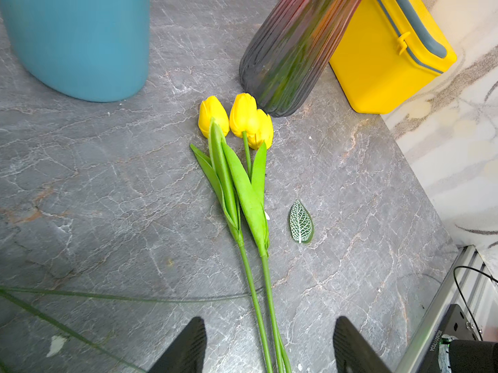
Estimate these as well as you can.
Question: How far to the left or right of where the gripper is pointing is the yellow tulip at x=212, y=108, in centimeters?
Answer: Left by 5.6 cm.

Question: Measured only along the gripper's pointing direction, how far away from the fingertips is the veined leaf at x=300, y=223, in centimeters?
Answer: ~17.9 cm.

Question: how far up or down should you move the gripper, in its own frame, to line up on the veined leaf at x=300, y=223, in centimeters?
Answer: Down by 6.4 cm.

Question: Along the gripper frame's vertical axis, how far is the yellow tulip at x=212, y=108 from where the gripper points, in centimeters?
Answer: Up by 6.1 cm.

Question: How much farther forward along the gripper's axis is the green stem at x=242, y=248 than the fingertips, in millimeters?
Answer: ~115 mm.

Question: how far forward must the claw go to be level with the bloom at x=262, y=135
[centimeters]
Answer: ~20.7 cm.

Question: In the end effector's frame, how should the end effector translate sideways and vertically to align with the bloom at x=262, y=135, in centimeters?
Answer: Left by 0.5 cm, then up by 3.1 cm.

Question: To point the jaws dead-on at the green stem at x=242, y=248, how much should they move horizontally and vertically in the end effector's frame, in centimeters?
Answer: Left by 2.4 cm, then down by 5.1 cm.

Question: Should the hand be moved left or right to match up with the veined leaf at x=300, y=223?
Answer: Right.

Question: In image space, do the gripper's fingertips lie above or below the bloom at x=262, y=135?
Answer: Below.

